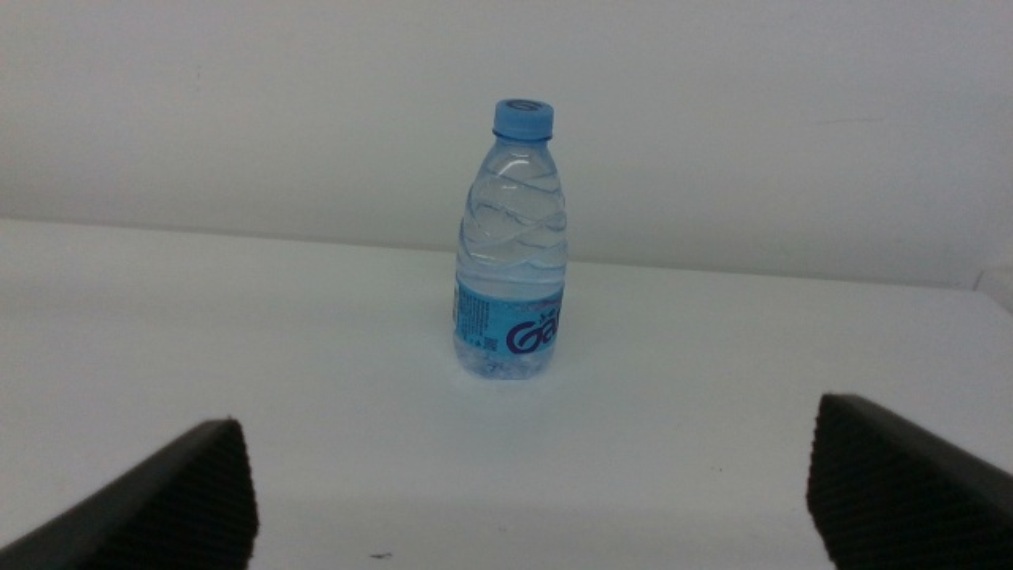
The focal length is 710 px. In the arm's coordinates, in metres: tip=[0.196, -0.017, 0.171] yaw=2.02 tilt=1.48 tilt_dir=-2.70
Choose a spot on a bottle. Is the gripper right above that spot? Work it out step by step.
Bottle: at (512, 238)
Where the gripper would land: below the image
Gap right in the image: about 0.003 m
Gap up in the image: about 0.266 m
Image right, in the arm's axes = (cos(yaw), sin(yaw)) = (cos(2.02), sin(2.02)) = (-0.434, 0.901)
Image up, in the arm's axes = (-sin(yaw), cos(yaw)) = (-0.901, -0.434)
Move = gap right * image right + gap up * image up = 0.003 * (-0.434, 0.901) + 0.266 * (-0.901, -0.434) = (-0.241, -0.113) m
Goal = tip + move = (0.196, -0.017) + (-0.241, -0.113) = (-0.045, -0.130) m
Distance to move = sqrt((-0.241)^2 + (-0.113)^2) = 0.266 m
Lined up (within 0.02 m)? 0.266 >= 0.02, so no
